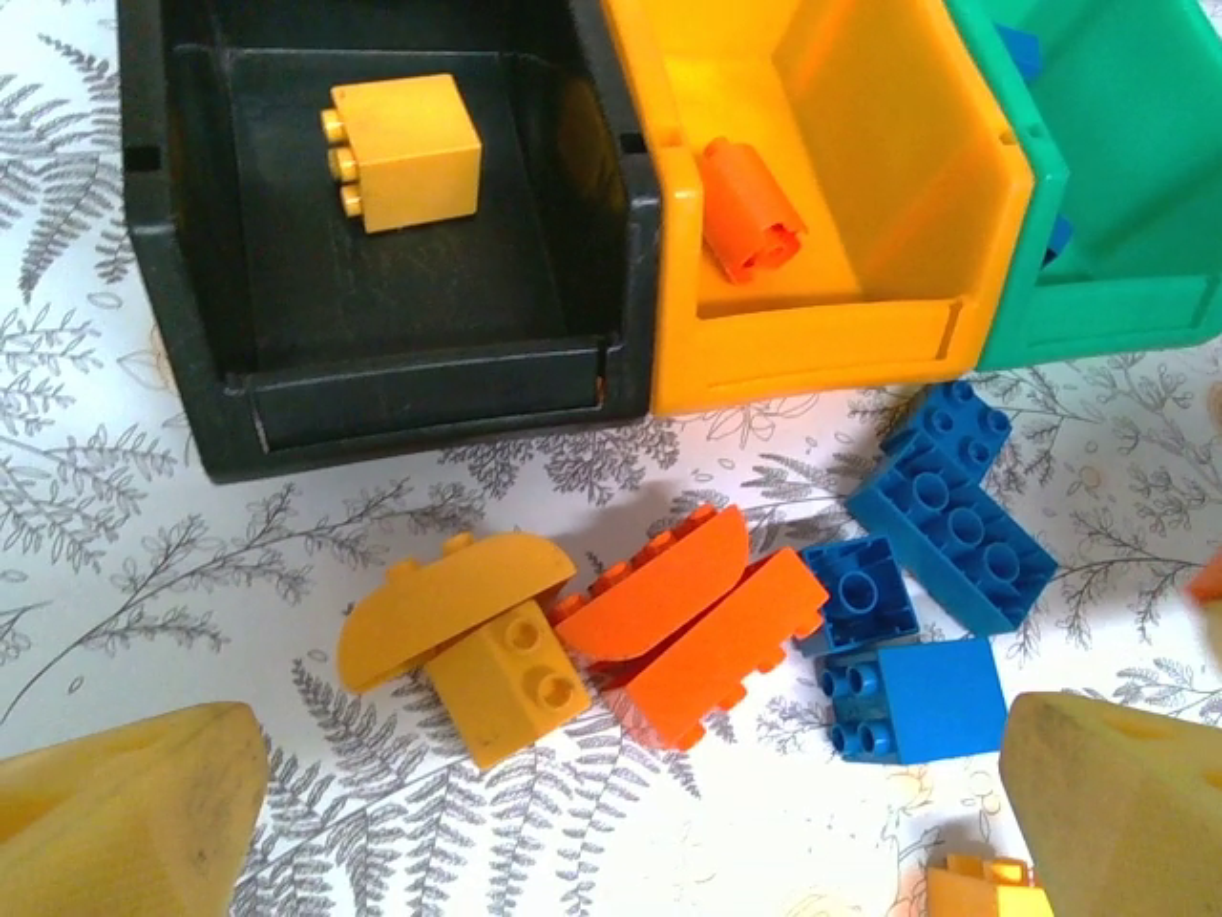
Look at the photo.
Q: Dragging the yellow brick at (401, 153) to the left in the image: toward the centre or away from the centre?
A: away from the centre
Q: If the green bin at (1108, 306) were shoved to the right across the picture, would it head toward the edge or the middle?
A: the edge
